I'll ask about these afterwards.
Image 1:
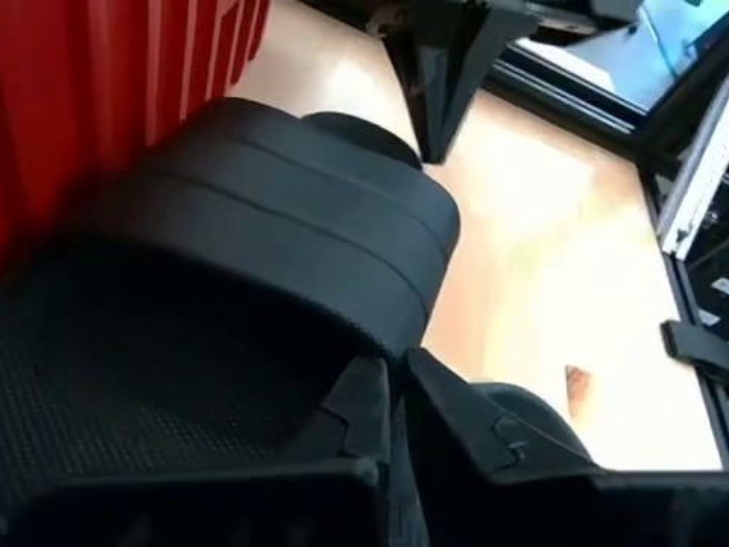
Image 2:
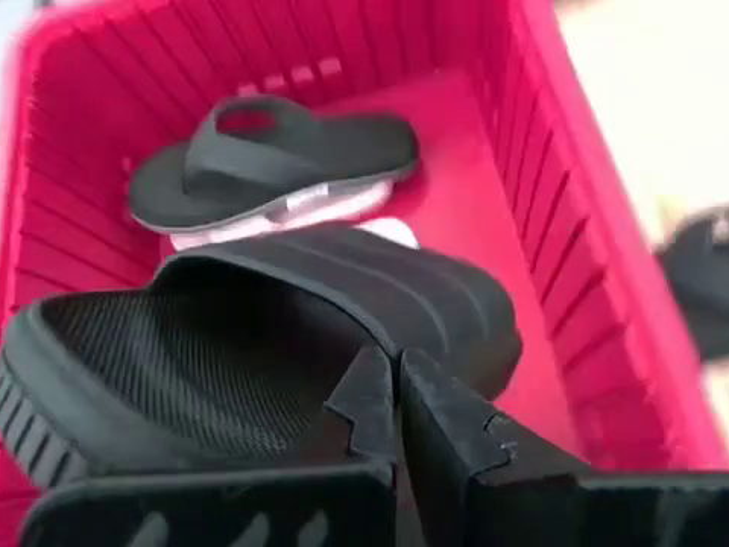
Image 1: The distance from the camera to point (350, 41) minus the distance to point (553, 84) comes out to -60 millimeters.
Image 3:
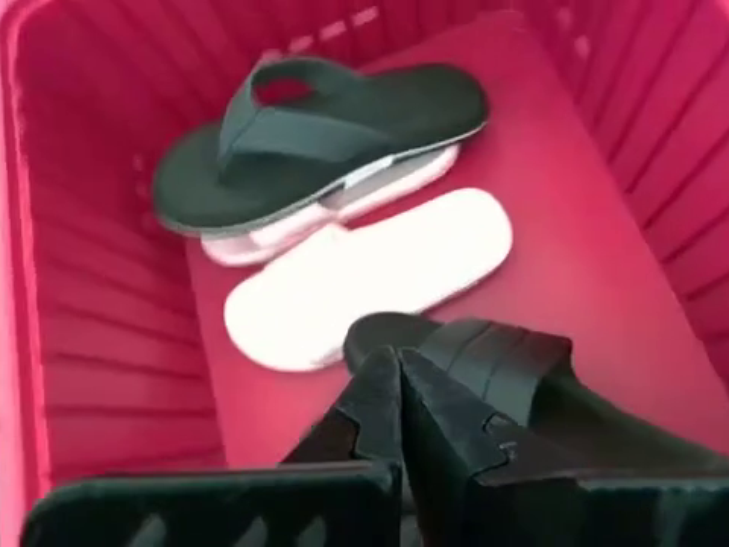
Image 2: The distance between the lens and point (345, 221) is 515 millimeters.
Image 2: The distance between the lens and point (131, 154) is 536 millimeters.
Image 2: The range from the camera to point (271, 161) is 452 millimeters.
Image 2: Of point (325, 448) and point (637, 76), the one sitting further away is point (637, 76).
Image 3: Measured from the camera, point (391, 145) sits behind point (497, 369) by 117 millimeters.
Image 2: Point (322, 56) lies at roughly 515 millimeters from the camera.
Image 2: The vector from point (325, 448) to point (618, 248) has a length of 252 millimeters.
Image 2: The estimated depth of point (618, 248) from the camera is 267 millimeters.
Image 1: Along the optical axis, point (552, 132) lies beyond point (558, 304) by 137 millimeters.
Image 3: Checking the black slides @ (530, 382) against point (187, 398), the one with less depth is the black slides @ (530, 382).
